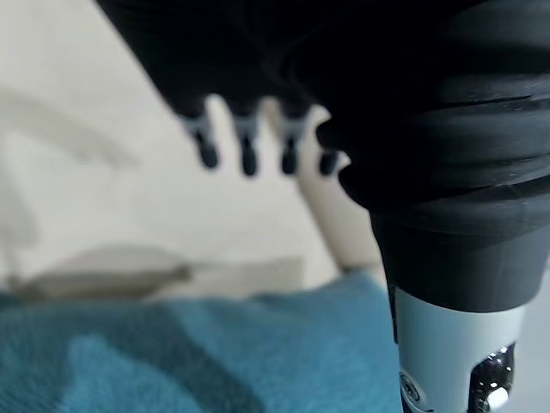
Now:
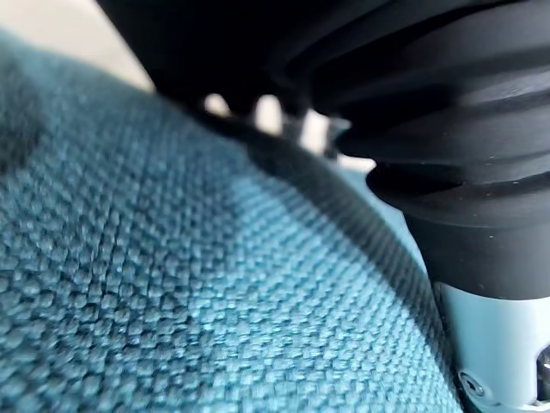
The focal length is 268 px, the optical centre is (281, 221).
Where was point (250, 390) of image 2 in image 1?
out of view
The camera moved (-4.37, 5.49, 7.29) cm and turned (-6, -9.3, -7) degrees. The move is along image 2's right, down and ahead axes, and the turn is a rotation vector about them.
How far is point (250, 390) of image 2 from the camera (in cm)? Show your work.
Match in image 1: out of view, so can't triangulate
Depth by eye ≈ 5.9 cm
